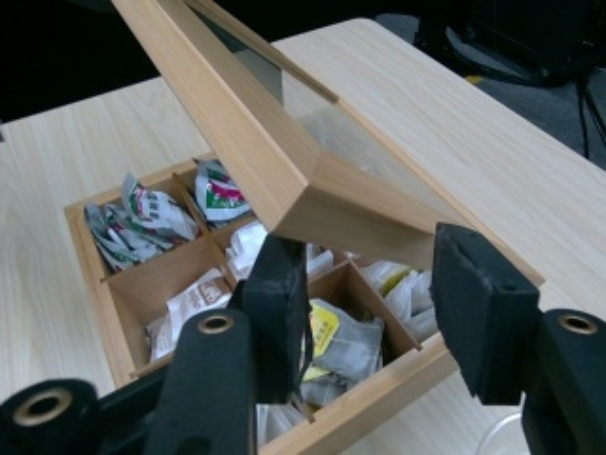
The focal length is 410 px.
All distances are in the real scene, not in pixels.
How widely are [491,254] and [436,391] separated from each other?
0.23 metres

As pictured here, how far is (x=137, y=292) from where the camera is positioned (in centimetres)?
28.7

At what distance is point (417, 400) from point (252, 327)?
0.24 meters

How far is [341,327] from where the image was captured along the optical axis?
0.817 ft

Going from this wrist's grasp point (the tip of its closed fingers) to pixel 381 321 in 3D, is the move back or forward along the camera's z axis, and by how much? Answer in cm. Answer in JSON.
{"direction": "forward", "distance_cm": 13.7}

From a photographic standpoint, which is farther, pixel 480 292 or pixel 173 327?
pixel 173 327

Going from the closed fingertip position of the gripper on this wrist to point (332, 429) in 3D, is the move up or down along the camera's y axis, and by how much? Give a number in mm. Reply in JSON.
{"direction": "down", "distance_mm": 93}

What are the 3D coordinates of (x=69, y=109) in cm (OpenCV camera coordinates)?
(-28.0, -14.3, 51.6)

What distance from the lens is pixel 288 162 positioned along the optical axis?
0.258 feet

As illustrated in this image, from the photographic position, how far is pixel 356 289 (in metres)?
0.27

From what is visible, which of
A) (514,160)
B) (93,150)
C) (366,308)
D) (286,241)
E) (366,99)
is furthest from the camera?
(366,99)

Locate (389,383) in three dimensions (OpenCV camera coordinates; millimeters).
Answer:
(46, 82, 213)

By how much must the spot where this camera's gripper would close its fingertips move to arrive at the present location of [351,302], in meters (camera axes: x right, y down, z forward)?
(0.016, 0.045, 0.169)

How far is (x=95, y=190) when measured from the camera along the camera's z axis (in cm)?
42.6

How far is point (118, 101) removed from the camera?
52.2 centimetres

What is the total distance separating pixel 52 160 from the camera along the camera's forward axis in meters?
0.46

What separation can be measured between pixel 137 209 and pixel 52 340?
0.420 feet

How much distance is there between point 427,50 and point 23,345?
5.444ft

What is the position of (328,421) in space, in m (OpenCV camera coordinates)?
(0.013, 0.097, 0.204)

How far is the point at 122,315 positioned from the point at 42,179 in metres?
0.26

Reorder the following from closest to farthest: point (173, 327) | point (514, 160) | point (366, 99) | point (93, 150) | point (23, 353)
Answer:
point (173, 327), point (23, 353), point (514, 160), point (93, 150), point (366, 99)

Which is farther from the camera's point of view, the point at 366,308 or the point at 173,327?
the point at 173,327

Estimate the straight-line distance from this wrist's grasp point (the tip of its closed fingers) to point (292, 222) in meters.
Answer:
0.04

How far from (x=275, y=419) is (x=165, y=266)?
12.6 centimetres

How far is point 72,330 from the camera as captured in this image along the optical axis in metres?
0.33

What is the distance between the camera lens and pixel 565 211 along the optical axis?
0.38 metres
